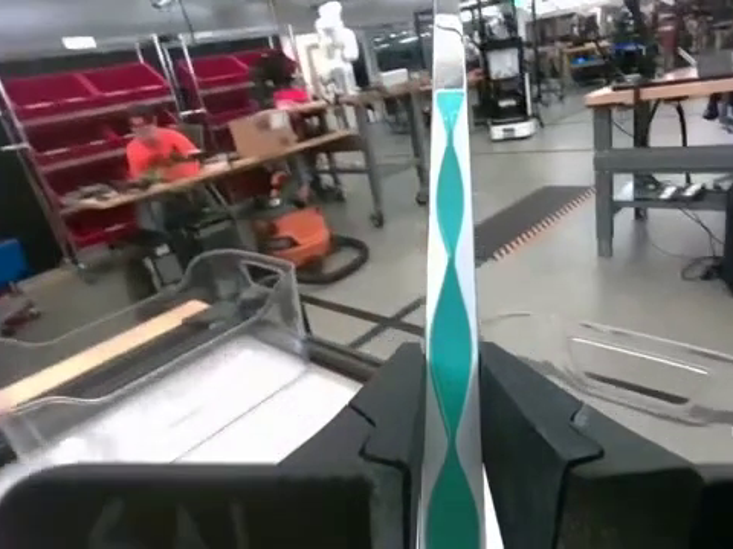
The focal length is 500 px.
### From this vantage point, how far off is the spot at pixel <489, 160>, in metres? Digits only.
5.00

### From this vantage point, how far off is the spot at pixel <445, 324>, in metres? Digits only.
0.09

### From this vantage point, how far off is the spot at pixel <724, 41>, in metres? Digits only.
2.14

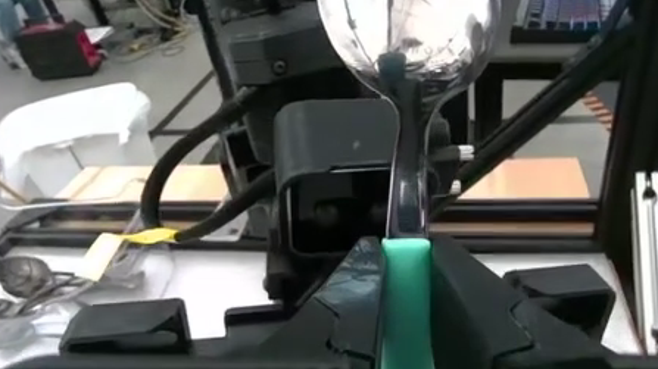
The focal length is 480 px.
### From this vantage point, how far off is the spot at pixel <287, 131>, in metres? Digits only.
0.16

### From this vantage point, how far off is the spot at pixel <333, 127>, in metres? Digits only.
0.15

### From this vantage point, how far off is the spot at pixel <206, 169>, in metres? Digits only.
0.70

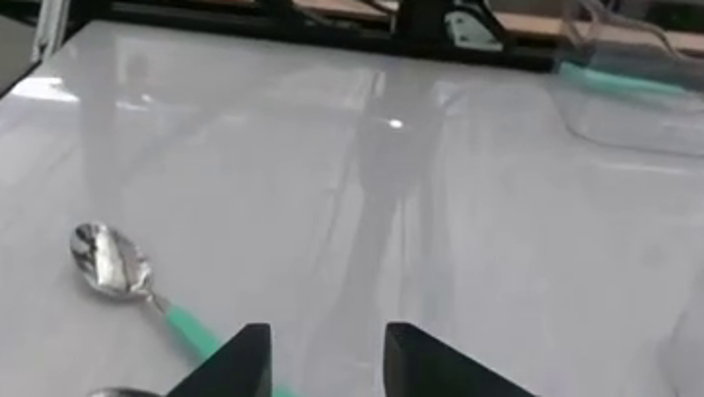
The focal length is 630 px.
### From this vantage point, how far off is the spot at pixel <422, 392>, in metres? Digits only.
0.09

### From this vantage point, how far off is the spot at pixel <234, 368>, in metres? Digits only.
0.08

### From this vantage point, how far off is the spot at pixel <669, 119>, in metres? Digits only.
0.61

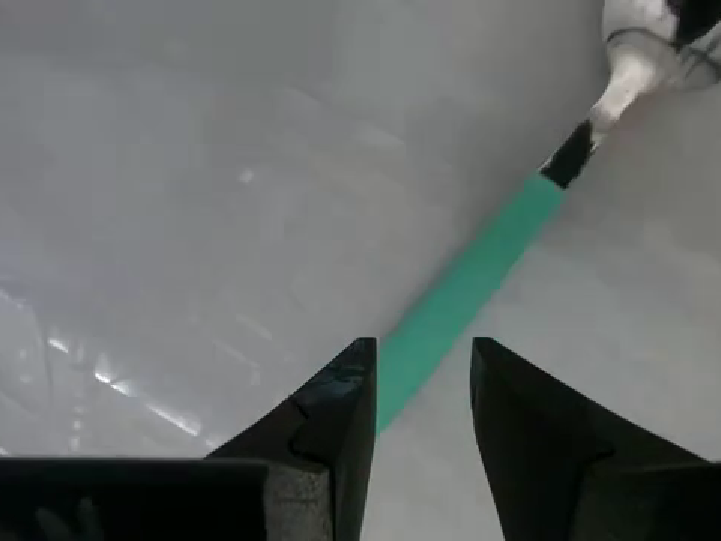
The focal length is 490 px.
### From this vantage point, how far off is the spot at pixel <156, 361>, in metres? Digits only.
0.21

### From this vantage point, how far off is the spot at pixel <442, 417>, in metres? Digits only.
0.17

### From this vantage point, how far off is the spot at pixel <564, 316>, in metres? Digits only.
0.14

